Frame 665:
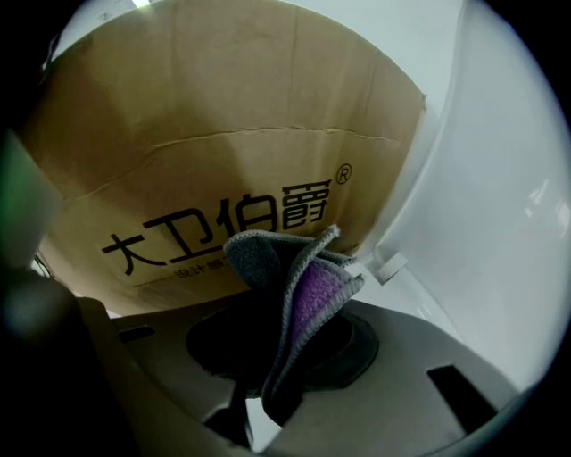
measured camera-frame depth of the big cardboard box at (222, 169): 118mm
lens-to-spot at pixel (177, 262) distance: 157mm
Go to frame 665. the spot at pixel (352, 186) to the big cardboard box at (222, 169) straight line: 204mm
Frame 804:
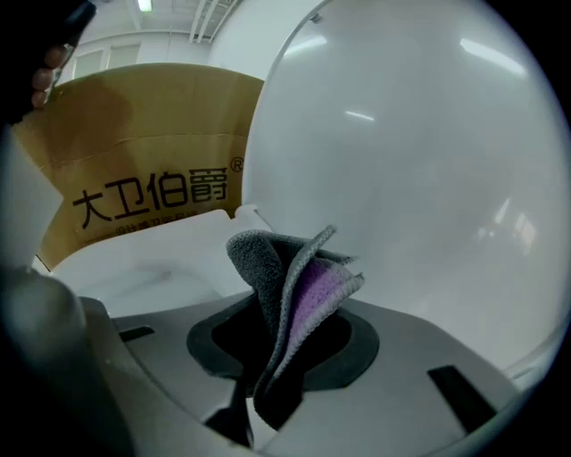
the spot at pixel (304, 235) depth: 136mm
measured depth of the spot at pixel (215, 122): 196mm
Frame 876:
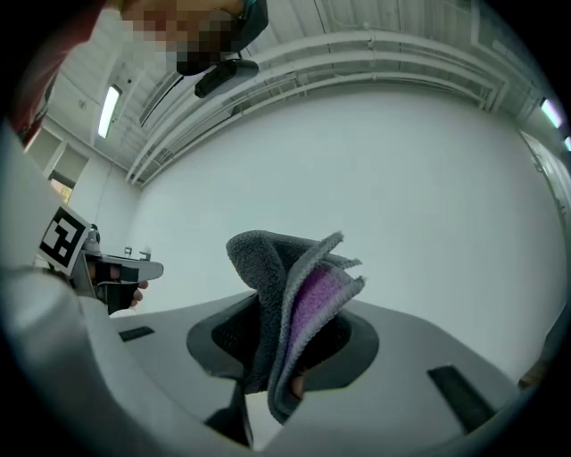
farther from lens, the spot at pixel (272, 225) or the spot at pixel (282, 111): The spot at pixel (282, 111)
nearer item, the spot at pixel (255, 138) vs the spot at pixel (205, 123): The spot at pixel (255, 138)
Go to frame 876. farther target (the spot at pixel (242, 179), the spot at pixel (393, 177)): The spot at pixel (242, 179)
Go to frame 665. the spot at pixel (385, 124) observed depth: 151mm
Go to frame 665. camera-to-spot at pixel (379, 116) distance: 138mm
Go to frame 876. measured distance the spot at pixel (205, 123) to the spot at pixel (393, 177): 1932mm
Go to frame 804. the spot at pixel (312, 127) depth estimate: 102mm
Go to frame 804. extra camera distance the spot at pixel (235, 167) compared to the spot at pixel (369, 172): 196mm
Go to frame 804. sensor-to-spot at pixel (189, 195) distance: 243mm
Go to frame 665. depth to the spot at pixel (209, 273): 197mm
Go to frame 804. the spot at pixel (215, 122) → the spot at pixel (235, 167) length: 101mm
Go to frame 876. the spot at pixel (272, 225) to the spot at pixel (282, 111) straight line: 1119mm
